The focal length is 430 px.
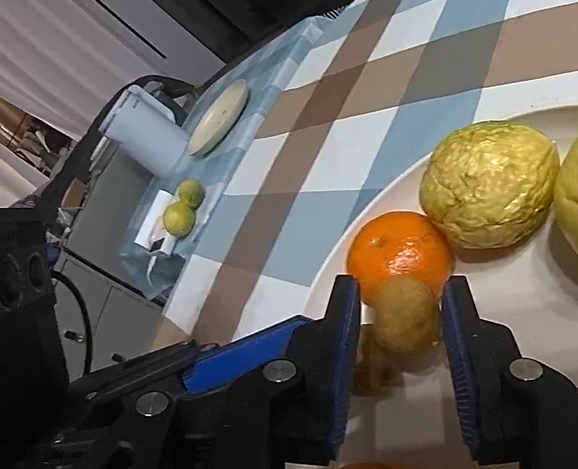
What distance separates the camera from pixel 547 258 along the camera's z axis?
13.5cm

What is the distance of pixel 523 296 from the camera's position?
137mm

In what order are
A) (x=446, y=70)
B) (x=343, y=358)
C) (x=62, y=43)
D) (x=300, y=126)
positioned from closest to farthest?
(x=343, y=358), (x=446, y=70), (x=300, y=126), (x=62, y=43)

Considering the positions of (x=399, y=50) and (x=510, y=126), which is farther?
(x=399, y=50)

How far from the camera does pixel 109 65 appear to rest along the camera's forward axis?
3.108 metres

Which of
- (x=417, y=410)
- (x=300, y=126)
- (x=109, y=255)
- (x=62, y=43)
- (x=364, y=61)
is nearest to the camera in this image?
(x=417, y=410)

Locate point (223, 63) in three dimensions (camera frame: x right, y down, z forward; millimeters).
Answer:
(-529, -1225, 2929)

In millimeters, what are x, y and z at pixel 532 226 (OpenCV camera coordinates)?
(85, -1, 132)

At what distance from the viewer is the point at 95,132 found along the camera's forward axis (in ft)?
5.823

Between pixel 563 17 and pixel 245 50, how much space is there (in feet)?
9.070

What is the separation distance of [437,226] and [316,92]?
27.0 cm

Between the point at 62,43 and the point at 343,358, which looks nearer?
the point at 343,358

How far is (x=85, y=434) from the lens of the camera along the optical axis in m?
0.129

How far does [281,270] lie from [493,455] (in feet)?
0.730

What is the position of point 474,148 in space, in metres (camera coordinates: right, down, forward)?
(0.061, -0.028, 0.129)

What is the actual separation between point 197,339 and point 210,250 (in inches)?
3.57

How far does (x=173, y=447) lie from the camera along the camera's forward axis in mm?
68

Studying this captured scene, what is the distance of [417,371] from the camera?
0.159m

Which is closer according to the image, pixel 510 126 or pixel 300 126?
pixel 510 126

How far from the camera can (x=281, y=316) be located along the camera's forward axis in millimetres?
254

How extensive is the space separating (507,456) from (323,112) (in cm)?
32.0

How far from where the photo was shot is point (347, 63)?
0.365 m

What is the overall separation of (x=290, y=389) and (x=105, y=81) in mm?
3635
